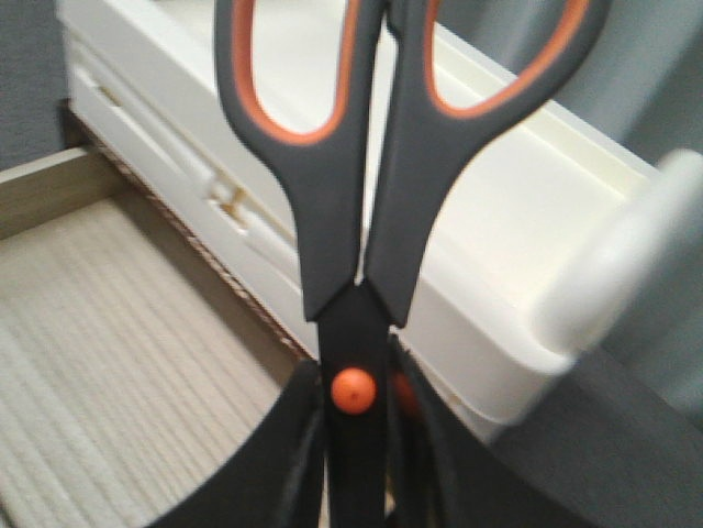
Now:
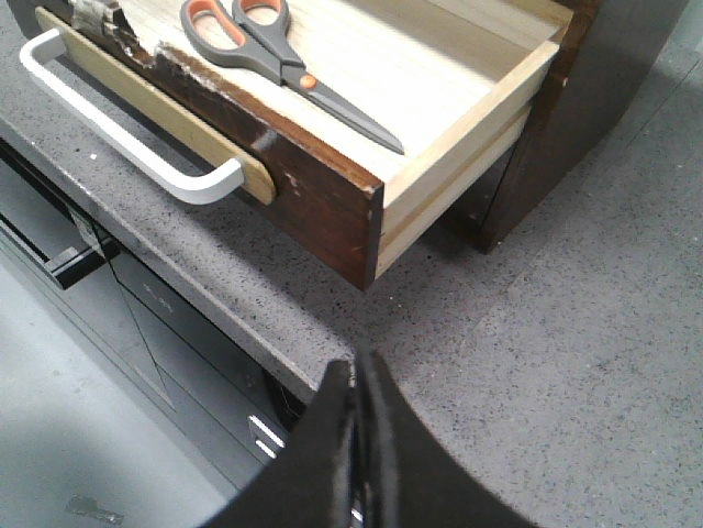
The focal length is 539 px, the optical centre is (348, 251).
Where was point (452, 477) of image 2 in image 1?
on the gripper
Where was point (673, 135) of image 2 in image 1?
[530, 442]
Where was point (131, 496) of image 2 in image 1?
out of view
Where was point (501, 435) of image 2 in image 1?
out of view
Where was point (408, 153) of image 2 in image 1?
out of view
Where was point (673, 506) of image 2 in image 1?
out of view
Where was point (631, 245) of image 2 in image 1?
out of view
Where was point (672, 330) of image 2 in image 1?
out of view
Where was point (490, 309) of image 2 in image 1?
out of view
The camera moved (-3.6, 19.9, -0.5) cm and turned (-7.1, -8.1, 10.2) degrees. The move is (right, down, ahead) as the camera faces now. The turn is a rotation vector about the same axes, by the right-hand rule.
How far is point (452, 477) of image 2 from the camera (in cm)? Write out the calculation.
In image 1: it moves with the camera, so can't triangulate
Depth by eye ≈ 7.0 cm
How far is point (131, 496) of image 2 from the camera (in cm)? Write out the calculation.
In image 1: out of view, so can't triangulate
Depth by eye ≈ 109.6 cm
